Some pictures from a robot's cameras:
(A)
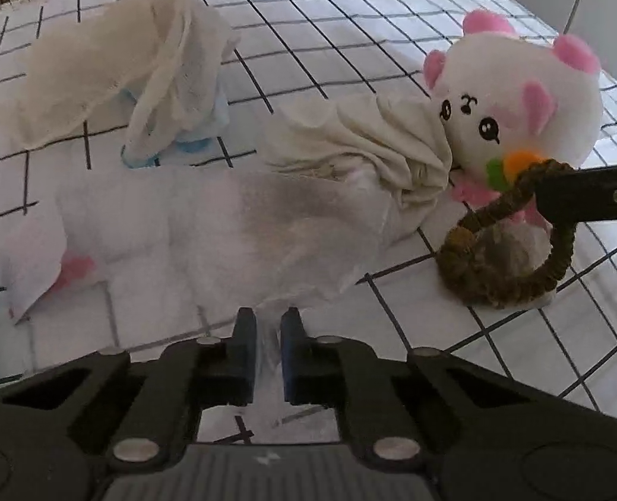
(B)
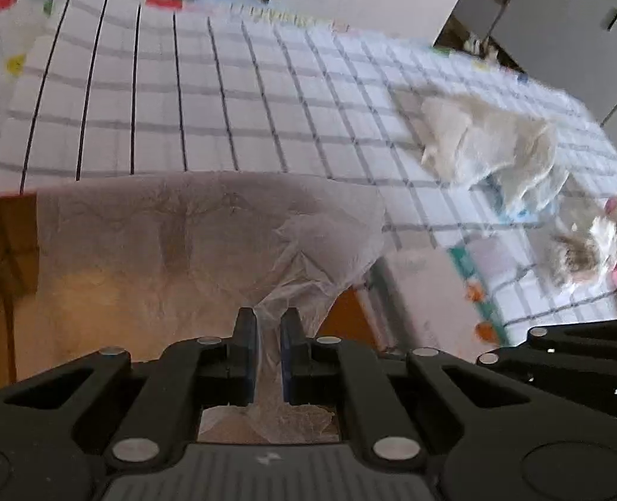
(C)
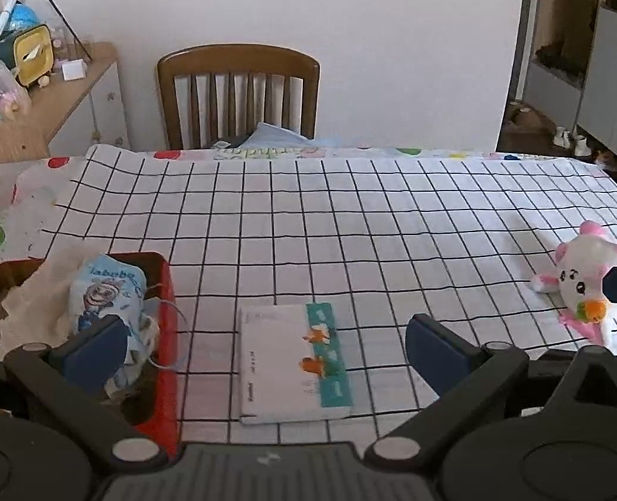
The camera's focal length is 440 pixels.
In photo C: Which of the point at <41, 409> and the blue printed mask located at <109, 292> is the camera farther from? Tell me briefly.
The blue printed mask located at <109, 292>, I'd say.
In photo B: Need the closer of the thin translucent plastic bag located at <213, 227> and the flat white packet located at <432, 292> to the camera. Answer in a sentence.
The thin translucent plastic bag is in front.
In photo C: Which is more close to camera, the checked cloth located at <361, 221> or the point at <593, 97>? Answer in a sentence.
The checked cloth located at <361, 221> is nearer the lens.
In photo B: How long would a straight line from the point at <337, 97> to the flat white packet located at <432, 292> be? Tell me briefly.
Just about 22.5 centimeters.
